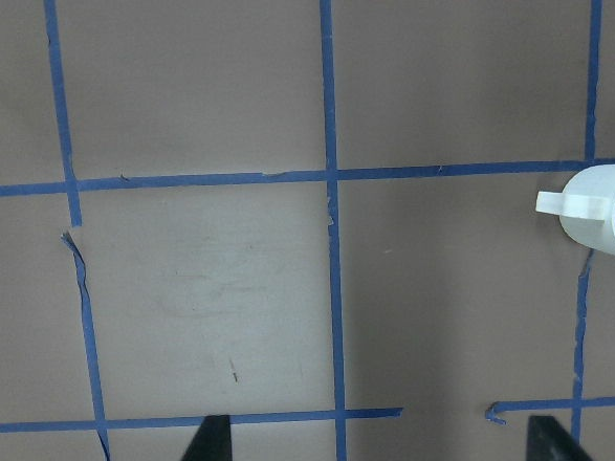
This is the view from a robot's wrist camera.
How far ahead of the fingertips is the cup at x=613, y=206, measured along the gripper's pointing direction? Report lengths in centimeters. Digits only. 20.9
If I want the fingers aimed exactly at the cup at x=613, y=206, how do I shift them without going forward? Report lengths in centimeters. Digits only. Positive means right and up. [19.3, 7.1]
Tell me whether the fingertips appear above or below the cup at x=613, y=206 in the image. below
